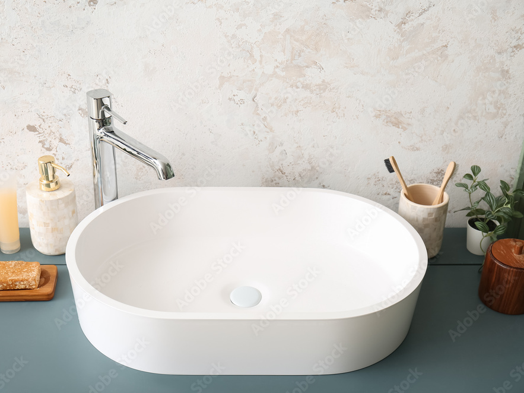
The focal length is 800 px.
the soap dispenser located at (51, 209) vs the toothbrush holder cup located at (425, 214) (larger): the soap dispenser
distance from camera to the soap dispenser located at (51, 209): 4.4 ft
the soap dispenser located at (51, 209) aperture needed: 0.3 ft
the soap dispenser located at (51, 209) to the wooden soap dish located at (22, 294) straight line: 0.5 ft
